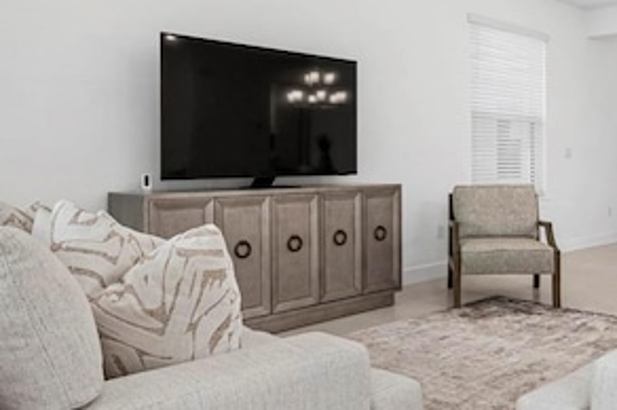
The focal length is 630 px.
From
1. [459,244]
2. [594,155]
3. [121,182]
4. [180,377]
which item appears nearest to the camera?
[180,377]

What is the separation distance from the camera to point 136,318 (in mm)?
1539

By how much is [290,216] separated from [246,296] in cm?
55

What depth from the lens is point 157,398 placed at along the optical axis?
52.4 inches

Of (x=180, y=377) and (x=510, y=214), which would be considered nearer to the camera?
(x=180, y=377)

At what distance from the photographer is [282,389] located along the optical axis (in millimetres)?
1462

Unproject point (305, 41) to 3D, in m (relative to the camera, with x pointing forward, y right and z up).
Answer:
(4.60, 0.00, 1.20)

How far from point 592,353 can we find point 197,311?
97.9 inches

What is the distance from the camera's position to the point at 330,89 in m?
4.48

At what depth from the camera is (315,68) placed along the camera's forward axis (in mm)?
4382

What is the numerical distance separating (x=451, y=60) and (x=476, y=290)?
81.8 inches

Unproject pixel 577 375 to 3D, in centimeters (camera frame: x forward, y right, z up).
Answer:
(167, 74, -47)

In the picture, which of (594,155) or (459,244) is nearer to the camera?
(459,244)

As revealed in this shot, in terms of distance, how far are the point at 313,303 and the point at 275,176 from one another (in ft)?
2.84

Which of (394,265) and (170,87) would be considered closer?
(170,87)

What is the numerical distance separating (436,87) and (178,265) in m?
4.28

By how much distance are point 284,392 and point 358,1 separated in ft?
13.0

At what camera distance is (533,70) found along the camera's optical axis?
6.39 metres

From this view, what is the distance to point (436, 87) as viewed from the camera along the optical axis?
5.44 m

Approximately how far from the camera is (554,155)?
6547 mm

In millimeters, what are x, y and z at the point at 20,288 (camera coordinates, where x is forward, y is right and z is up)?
(1202, -477, -137)

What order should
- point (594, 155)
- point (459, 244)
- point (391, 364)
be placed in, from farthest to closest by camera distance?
1. point (594, 155)
2. point (459, 244)
3. point (391, 364)

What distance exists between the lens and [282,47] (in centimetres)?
450
